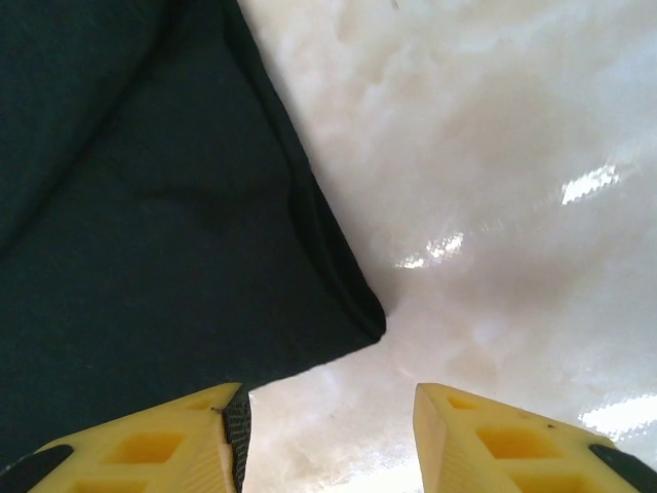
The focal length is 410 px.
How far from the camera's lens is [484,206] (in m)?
0.113

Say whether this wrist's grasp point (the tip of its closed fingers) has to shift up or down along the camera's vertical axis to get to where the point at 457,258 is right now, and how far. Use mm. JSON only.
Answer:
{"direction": "up", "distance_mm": 33}

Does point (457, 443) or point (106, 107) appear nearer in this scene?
point (457, 443)

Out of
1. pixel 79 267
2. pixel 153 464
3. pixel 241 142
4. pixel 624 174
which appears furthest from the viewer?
pixel 79 267

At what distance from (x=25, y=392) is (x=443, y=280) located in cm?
19.8

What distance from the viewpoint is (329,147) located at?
12.8 cm

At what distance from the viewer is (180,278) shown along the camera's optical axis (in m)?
0.153

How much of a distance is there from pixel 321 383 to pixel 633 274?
0.096m

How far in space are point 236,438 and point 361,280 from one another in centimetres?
6.0

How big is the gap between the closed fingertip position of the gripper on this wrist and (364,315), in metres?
0.039

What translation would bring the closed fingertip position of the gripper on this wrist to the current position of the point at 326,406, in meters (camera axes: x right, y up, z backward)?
(-0.001, -0.018, -0.044)

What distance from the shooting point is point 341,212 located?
0.129 meters

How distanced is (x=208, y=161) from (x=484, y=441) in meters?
0.120

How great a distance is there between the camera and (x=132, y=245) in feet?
0.520

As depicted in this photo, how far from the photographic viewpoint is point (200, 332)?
0.502ft

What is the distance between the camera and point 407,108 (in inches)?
4.64

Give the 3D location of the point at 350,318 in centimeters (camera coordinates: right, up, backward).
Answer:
(0.7, -2.2, -13.0)

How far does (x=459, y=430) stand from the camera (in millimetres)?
68

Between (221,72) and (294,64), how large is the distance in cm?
2.6

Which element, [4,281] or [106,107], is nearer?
[106,107]

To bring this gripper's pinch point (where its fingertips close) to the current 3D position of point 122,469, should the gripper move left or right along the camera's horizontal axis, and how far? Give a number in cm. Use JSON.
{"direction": "left", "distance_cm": 3.1}

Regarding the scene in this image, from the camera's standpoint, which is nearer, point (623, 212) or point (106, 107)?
point (623, 212)

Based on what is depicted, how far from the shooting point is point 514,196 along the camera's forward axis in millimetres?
110

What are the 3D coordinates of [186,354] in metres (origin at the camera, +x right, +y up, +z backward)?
(-0.055, -0.040, -0.157)

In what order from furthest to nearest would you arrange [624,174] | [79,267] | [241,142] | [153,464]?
[79,267] → [241,142] → [624,174] → [153,464]

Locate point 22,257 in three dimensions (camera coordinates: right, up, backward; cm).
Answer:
(-13.6, -0.3, -17.8)
